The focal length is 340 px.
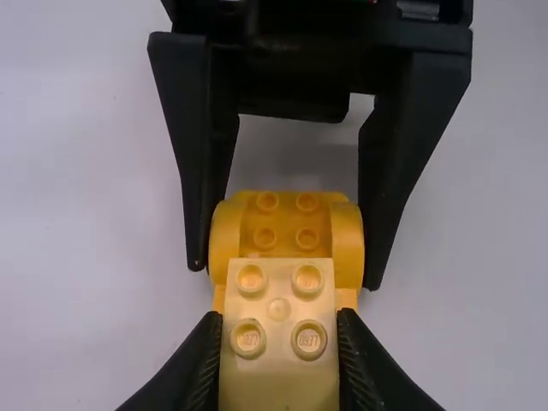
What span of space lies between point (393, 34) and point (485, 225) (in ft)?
0.338

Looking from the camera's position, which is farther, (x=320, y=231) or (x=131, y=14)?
(x=131, y=14)

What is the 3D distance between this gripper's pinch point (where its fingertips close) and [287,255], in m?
0.029

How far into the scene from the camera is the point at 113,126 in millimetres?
194

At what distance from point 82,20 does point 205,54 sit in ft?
0.745

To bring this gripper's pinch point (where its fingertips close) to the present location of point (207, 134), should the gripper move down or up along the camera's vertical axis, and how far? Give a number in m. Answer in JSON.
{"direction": "up", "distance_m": 0.059}

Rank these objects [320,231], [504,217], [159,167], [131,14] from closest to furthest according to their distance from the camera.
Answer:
[320,231] → [504,217] → [159,167] → [131,14]

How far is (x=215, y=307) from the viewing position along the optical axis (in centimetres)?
10.8

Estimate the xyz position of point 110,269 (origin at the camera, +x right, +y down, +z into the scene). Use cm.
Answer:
(-7.6, 2.7, 14.9)

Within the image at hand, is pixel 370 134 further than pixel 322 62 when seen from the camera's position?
Yes

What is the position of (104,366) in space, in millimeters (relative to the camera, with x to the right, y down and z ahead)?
(-69, 61, 128)

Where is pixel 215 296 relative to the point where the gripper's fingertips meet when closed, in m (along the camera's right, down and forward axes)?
(-0.022, -0.005, 0.016)

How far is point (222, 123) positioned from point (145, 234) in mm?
71

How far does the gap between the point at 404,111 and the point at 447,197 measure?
8.1cm

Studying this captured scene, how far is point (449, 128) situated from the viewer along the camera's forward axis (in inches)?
7.20

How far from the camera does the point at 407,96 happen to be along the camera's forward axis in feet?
0.315

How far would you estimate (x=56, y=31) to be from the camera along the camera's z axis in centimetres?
24.6

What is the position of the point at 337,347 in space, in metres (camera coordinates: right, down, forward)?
(0.015, 0.036, 0.088)

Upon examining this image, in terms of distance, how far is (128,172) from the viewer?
176 millimetres

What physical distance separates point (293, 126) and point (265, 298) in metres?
0.118

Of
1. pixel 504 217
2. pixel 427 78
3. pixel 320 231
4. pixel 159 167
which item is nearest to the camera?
pixel 427 78

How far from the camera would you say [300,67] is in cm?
10.8

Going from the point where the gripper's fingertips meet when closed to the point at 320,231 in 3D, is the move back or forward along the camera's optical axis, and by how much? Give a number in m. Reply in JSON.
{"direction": "forward", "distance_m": 0.025}

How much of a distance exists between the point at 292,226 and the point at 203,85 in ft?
0.182

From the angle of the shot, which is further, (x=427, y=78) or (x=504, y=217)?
(x=504, y=217)

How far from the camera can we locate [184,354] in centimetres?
6.8

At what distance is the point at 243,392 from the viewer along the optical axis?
0.276 ft
